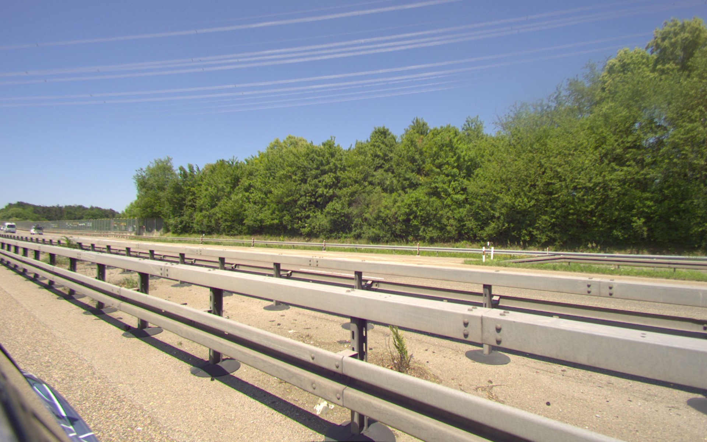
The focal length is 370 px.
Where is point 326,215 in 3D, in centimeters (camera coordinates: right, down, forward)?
(-260, -48, 4331)

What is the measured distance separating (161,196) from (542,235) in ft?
173

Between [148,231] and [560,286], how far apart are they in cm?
6915

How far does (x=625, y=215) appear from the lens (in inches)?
1055

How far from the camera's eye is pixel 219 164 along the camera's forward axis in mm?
61459

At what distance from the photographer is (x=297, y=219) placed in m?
46.1

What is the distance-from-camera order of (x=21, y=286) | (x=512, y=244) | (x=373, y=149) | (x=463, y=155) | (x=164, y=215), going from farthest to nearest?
(x=164, y=215) → (x=373, y=149) → (x=463, y=155) → (x=512, y=244) → (x=21, y=286)

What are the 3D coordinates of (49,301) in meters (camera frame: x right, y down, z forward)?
(-5.97, 1.59, 7.36)

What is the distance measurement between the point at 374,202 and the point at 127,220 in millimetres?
52121

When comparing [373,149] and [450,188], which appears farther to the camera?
[373,149]

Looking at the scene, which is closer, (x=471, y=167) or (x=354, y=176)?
(x=471, y=167)

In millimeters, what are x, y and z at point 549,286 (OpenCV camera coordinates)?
(6193, 1994, 11273)

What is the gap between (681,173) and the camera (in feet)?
94.6

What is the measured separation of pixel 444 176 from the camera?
116ft

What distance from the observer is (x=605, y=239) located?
28.4 metres

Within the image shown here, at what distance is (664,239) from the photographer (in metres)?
26.2

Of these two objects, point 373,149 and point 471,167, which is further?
point 373,149

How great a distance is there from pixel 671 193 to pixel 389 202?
22.8 meters

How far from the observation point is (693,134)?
75.3 ft

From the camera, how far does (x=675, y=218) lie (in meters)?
25.2

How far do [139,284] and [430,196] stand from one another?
31.2 m

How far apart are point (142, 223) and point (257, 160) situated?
2678 centimetres

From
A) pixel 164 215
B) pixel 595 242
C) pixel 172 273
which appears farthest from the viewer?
pixel 164 215
